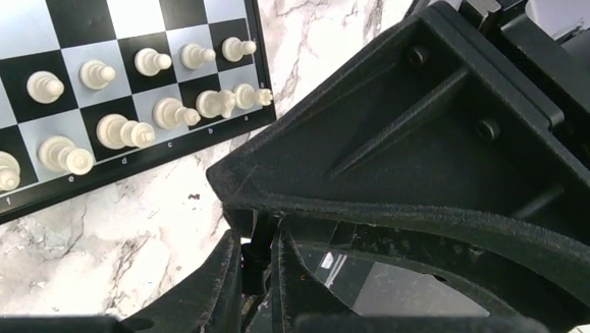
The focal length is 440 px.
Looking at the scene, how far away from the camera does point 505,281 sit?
0.483 ft

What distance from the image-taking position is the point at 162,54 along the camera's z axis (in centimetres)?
26.1

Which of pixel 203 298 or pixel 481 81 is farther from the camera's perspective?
pixel 481 81

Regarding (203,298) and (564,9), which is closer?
(203,298)

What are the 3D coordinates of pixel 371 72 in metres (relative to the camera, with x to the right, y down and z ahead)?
(0.023, -0.028, 0.136)

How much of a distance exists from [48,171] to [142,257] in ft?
0.299

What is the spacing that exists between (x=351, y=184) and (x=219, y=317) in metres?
0.063

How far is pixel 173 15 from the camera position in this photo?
0.270 m

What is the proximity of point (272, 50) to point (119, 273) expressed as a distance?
20.0 cm

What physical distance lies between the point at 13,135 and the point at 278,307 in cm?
19.7

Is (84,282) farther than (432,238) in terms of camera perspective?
Yes

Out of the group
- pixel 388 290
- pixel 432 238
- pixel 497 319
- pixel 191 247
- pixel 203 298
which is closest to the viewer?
pixel 497 319

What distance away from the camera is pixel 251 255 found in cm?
13.4

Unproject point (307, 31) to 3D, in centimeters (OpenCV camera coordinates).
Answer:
(1.0, -11.3, 37.5)

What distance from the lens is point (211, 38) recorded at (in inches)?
11.46

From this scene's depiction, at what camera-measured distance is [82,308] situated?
270 millimetres

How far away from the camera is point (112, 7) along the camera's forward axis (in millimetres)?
243

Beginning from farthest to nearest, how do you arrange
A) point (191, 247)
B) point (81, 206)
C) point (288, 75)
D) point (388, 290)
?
point (388, 290) → point (288, 75) → point (191, 247) → point (81, 206)

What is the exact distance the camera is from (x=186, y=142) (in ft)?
0.946

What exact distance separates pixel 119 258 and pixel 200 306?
0.225 meters

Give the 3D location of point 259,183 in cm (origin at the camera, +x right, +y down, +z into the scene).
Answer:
(-1.1, 0.5, 13.0)

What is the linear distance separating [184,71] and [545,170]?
0.221 m

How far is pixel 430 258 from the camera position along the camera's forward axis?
0.497 ft
